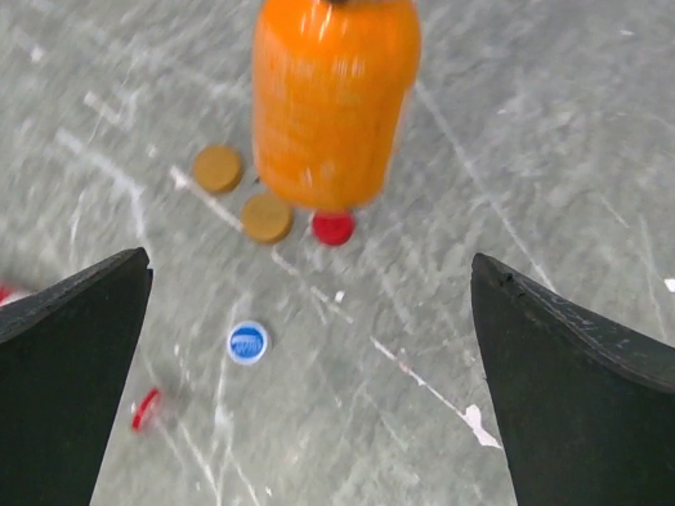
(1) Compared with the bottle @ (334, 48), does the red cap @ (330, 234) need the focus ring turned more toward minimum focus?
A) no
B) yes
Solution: A
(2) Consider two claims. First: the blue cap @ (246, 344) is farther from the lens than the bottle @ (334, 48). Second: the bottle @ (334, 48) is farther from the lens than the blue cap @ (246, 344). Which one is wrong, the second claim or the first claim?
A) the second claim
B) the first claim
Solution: A
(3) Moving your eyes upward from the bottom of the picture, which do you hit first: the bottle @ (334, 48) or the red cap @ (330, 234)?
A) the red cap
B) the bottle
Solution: A
